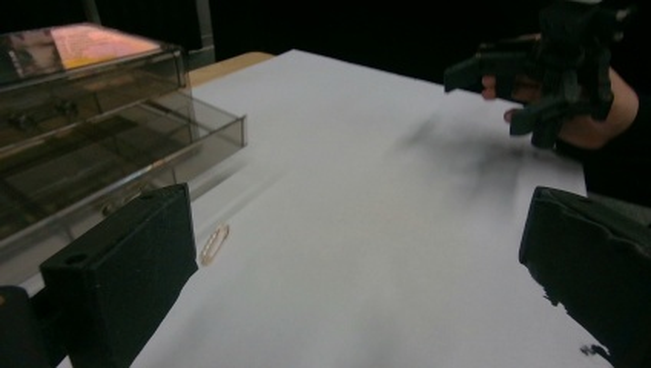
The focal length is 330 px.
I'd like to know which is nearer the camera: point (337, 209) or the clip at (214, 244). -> clip at (214, 244)
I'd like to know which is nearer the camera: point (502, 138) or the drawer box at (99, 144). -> drawer box at (99, 144)
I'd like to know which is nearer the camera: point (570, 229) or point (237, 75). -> point (570, 229)
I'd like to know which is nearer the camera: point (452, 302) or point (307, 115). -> point (452, 302)
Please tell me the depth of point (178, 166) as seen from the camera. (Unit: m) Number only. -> 0.236
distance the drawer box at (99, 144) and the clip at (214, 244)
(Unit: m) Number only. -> 0.113
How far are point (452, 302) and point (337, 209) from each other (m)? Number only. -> 0.116
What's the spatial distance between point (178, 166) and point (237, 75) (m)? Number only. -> 0.335
